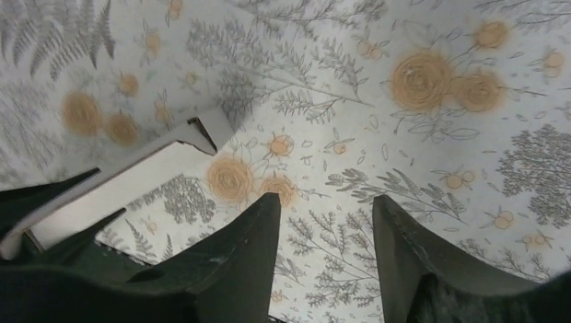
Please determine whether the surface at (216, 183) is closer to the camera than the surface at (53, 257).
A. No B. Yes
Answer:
A
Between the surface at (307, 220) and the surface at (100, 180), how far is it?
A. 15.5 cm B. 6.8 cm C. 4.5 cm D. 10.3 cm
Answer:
A
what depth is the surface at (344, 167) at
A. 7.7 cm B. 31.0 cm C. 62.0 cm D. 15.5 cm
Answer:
B
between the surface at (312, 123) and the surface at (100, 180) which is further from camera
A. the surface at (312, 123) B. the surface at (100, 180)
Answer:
A
